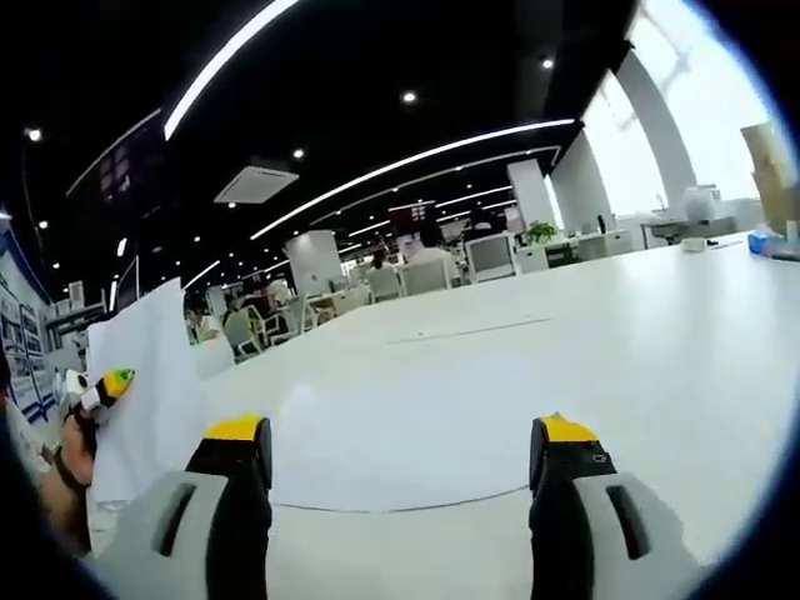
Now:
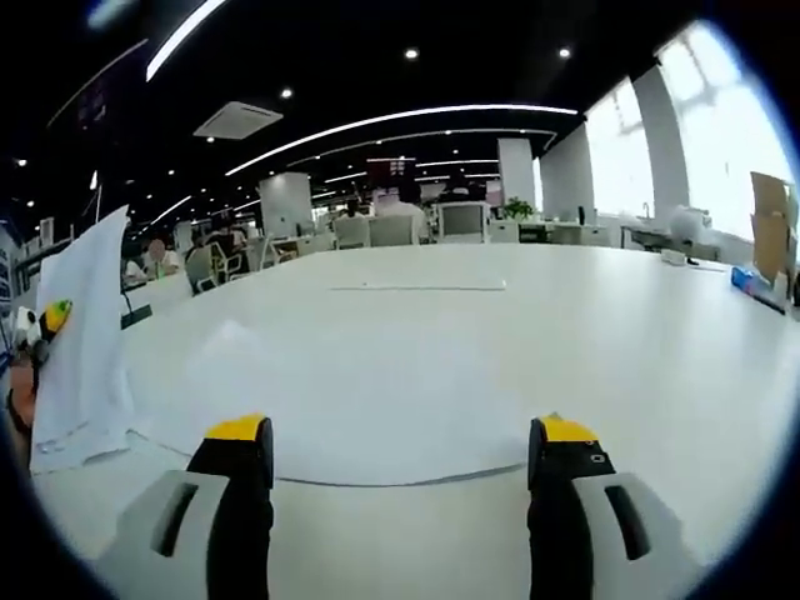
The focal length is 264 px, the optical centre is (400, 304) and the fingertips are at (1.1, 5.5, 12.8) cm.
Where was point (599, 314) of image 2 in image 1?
[632, 323]
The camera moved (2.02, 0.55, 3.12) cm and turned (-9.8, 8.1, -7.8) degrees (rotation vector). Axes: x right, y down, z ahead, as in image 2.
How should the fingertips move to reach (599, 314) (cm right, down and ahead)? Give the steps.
Same point in image 1: (632, 323)
Lens distortion: too large to triangulate
Depth ≈ 25.2 cm
Right of the camera ≈ 24.0 cm
Down from the camera ≈ 1.2 cm
From the fingertips = (right, down, depth) - fingertips = (24.0, 1.2, 25.2) - (1.1, 5.5, 12.8) = (22.9, -4.3, 12.4) cm
Is that point where the fingertips would close? no
